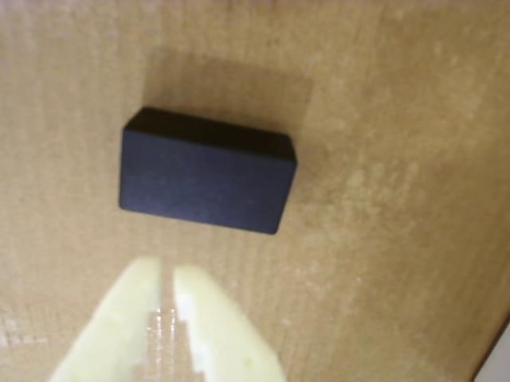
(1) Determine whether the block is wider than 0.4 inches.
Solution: Yes.
